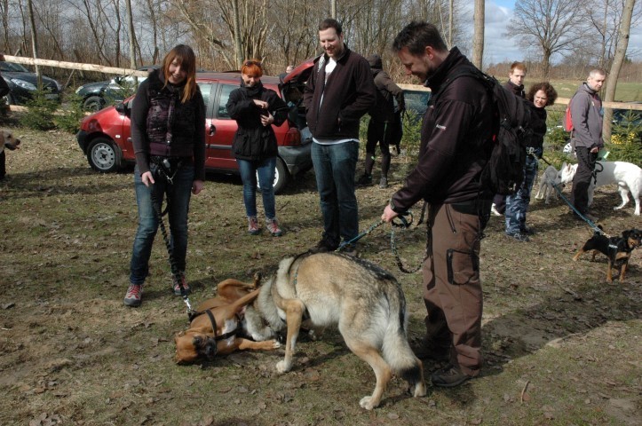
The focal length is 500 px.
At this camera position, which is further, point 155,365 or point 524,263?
point 524,263

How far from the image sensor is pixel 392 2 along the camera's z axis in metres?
33.0

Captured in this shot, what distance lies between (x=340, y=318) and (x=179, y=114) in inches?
84.9

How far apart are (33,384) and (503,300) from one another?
4.10 metres

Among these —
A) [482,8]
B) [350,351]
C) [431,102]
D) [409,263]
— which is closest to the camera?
[431,102]

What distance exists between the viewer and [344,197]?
17.5 feet

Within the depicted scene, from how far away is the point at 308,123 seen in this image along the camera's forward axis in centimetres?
542

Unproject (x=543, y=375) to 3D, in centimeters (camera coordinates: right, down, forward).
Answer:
(162, 118, 362)

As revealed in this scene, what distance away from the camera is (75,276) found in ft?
16.3

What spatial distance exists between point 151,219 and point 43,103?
9.65 metres

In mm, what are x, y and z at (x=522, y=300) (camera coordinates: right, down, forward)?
(2042, 886, 5047)

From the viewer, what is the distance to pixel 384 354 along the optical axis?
3.12 metres

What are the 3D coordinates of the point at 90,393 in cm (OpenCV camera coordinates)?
(-146, 114, 316)

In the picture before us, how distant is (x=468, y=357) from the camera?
3.35 metres

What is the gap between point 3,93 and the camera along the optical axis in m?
7.82

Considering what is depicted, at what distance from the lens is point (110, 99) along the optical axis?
39.2ft

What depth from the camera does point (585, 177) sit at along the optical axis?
26.1ft

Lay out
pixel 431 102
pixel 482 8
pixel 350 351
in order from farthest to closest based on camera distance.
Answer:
pixel 482 8, pixel 350 351, pixel 431 102

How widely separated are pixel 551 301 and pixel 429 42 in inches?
131

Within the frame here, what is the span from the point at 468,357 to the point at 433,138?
1.50m

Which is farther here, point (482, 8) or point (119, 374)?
point (482, 8)

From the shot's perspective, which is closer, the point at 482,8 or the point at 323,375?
the point at 323,375

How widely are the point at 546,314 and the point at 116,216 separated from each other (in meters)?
5.52
